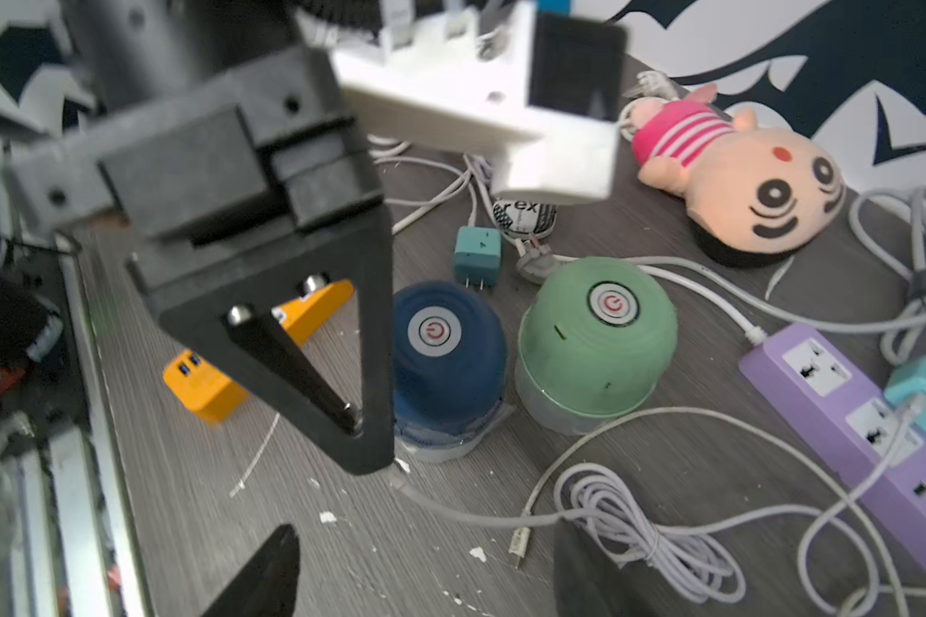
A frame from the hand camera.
Please find the distance between the small teal plug adapter at (478, 240) and the gripper's fingertips. No need to be exact. 295mm
Does the extended centerline of the gripper come within 40mm of the mint green grinder at (599, 326)? no
whats the distance gripper tips -> the orange power strip at (199, 384)
No need to be exact. 276mm
What's the approach-axis offset to the mint green grinder at (599, 326) from the fingertips? No need to be exact. 133mm
